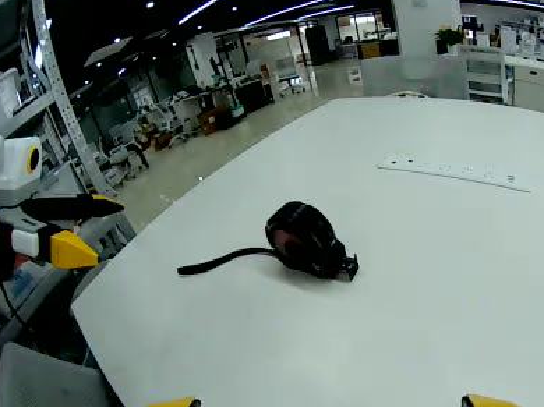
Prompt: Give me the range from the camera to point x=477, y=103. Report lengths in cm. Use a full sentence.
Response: The camera sees point x=477, y=103 at a depth of 79.0 centimetres.

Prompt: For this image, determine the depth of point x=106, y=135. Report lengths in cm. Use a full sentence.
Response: The z-distance from the camera to point x=106, y=135 is 515.2 centimetres.

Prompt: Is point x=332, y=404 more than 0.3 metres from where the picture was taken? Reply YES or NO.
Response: NO.

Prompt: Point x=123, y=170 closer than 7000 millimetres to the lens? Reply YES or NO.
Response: YES.

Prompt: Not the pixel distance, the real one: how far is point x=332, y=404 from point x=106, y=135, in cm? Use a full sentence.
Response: A straight line from point x=332, y=404 to point x=106, y=135 would be 620.4 centimetres long.

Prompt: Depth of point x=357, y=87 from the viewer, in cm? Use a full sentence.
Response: Seen from the camera, point x=357, y=87 lies at a depth of 460.5 centimetres.

